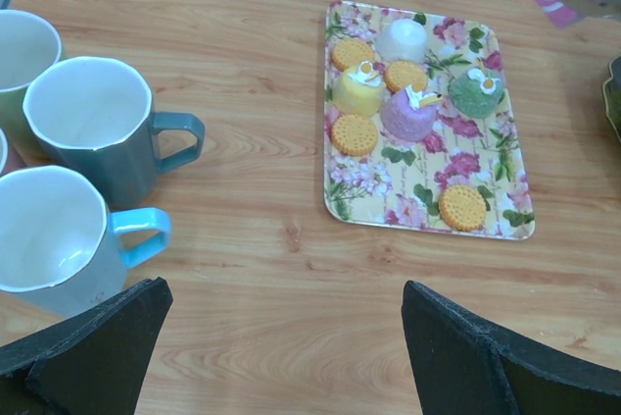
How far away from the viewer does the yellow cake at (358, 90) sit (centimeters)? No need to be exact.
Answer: 43 centimeters
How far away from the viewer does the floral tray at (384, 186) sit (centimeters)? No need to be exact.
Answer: 42 centimeters
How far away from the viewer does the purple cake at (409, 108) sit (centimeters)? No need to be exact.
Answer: 43 centimeters
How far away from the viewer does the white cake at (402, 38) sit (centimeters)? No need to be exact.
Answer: 47 centimeters
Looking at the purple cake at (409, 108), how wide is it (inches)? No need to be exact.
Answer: 2 inches
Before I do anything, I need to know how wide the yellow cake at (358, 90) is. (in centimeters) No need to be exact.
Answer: 5 centimeters
